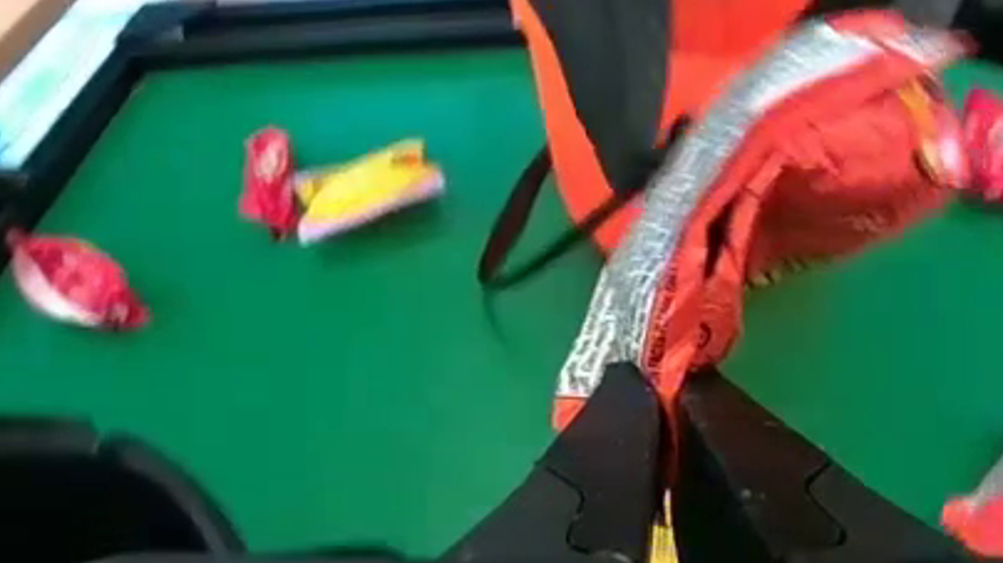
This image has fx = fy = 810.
If a depth cutoff kept only the closer of the orange-red candy packet at x=996, y=519 and the yellow candy packet at x=356, y=192, would the orange-red candy packet at x=996, y=519 be cut out?

no

Tallying items from right to left across the image, does the yellow candy packet at x=356, y=192 get tallied before the orange-red candy packet at x=996, y=519?

no

Relative to the orange-red candy packet at x=996, y=519, does the yellow candy packet at x=356, y=192 belong to the background or the foreground of the shot?

the background

If the image were rotated a full 360 degrees, which side would the orange-red candy packet at x=996, y=519 be on, left or right?

right

